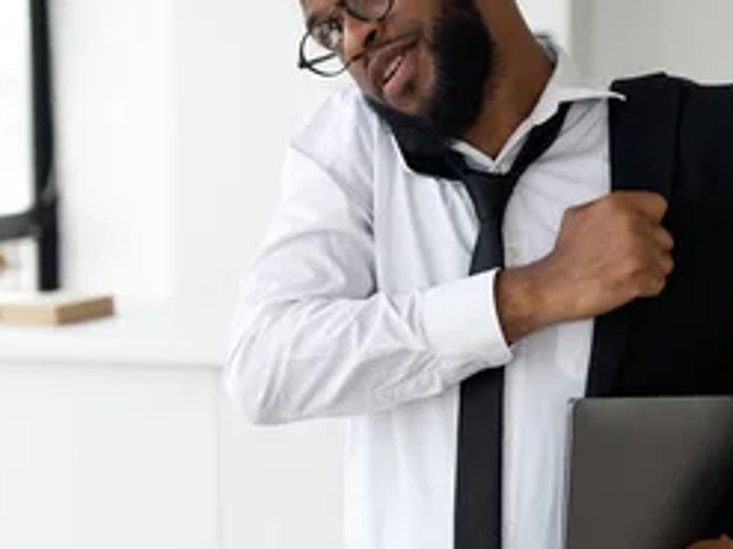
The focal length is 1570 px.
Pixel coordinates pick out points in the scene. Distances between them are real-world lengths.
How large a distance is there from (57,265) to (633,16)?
7.34 ft

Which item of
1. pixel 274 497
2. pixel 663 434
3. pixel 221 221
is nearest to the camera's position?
pixel 663 434

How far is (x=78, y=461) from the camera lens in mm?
2466

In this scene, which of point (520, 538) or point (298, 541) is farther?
point (298, 541)

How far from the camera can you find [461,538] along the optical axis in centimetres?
139

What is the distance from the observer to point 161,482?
2437mm

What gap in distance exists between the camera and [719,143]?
53.3 inches

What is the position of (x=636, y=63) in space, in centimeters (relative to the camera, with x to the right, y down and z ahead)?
(90, -70, 519)

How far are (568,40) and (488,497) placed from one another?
3575 mm

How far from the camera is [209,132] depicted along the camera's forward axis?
4875mm

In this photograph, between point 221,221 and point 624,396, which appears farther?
point 221,221

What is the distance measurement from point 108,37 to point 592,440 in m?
4.57

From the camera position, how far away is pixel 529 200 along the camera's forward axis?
1.42m

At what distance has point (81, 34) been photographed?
563 cm

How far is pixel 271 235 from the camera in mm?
1472

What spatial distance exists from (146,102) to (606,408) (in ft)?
14.7

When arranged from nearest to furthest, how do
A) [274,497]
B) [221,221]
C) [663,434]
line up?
[663,434], [274,497], [221,221]

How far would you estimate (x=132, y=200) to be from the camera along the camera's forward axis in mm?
5660

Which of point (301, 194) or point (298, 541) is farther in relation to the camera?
point (298, 541)

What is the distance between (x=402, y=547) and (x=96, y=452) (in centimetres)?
110

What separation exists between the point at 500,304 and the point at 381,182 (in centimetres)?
23

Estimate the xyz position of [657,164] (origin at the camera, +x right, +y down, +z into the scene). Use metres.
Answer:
(0.25, -0.10, 1.36)

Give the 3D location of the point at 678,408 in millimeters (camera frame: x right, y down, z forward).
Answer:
(261, 112, 1311)
